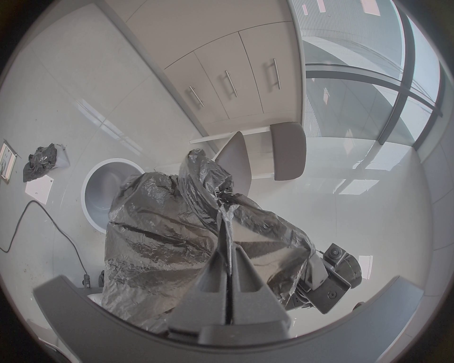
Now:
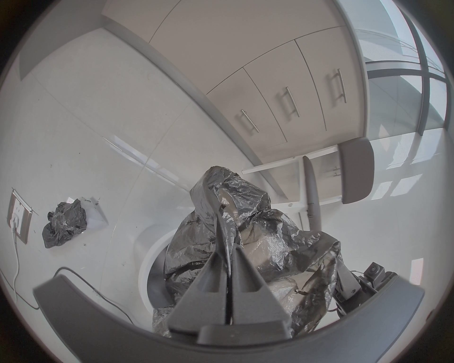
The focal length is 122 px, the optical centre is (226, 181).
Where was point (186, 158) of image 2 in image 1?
[137, 121]
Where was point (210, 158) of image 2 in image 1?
[160, 123]
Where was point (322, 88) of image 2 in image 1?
[259, 75]
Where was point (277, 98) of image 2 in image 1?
[220, 79]
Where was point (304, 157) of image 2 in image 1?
[238, 132]
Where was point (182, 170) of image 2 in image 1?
[131, 130]
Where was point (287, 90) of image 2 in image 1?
[226, 73]
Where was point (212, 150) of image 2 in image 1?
[162, 118]
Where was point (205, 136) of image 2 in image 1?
[158, 105]
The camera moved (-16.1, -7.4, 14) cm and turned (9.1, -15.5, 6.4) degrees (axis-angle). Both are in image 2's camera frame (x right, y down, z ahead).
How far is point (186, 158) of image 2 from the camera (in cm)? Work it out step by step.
In image 1: (137, 121)
Lens distortion: too large to triangulate
Depth ≈ 52.2 cm
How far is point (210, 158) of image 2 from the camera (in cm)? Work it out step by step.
In image 1: (160, 123)
Lens distortion: too large to triangulate
Depth ≈ 63.5 cm
